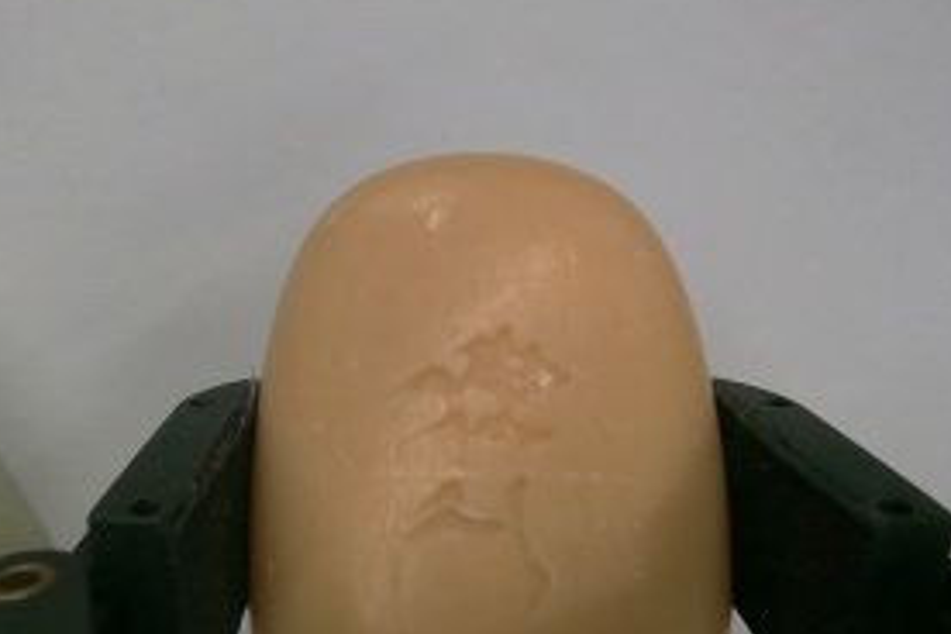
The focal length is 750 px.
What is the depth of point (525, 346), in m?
0.079
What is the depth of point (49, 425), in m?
0.168
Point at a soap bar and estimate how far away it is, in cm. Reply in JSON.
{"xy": [494, 553], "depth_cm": 7.3}
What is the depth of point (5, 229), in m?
0.190
